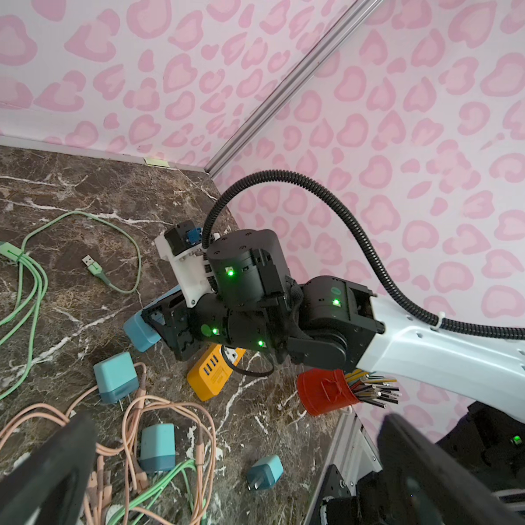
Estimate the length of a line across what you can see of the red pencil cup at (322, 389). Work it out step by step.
Real size ~ 11.0 cm
Edges: (299, 396), (346, 382)
Size in pixels = sqrt((346 - 299)**2 + (396 - 382)**2) = 49 px
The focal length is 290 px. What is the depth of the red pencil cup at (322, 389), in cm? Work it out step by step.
Distance from the camera = focal length * real size / size in pixels = 290 * 11.0 / 49 = 65.1 cm
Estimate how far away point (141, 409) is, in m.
0.368
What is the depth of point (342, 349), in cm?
26.2
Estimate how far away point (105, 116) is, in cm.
53.8
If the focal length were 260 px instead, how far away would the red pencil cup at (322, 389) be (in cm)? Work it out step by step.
Distance from the camera = focal length * real size / size in pixels = 260 * 11.0 / 49 = 58.4 cm
